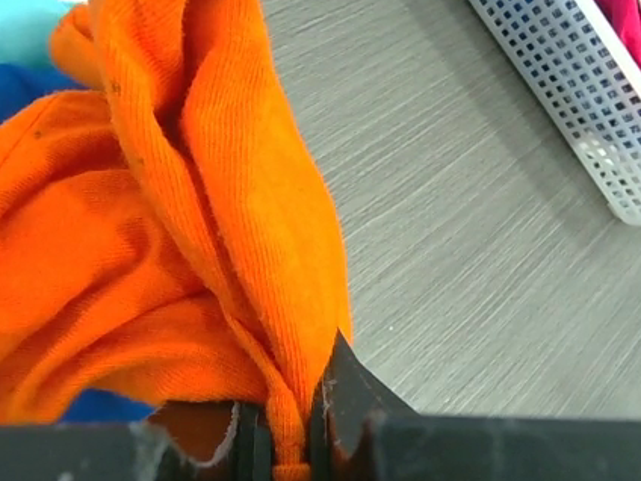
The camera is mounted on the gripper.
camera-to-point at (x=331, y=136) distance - 0.409 meters.
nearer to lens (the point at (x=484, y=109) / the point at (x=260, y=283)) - The point at (x=260, y=283).
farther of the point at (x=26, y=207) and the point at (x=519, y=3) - The point at (x=519, y=3).
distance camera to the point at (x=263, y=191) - 0.100 meters.
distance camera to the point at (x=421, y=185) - 0.437 meters.
